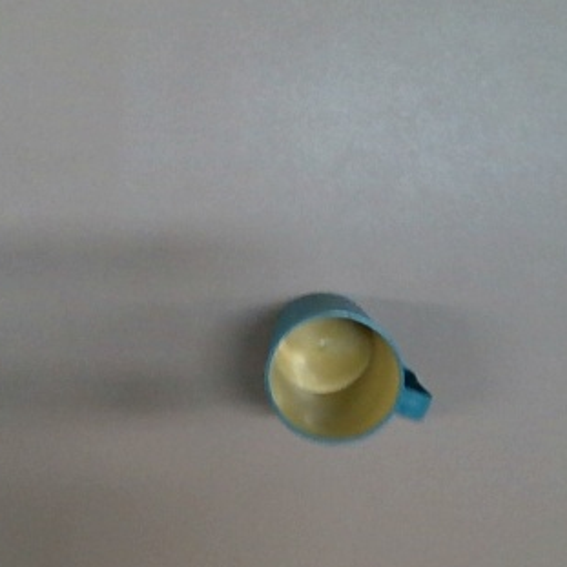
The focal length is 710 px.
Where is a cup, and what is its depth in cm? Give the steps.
Location: (338, 378)
Edges: (284, 305), (372, 431)
Apparent size = sqrt((372 - 284)^2 + (431 - 305)^2) = 154 px
Real size: about 10.5 cm
Distance = focal length * real size / apparent size = 710 * 10.5 / 154 = 48.4 cm
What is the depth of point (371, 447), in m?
0.528
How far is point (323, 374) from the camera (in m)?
0.511
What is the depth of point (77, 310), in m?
0.514
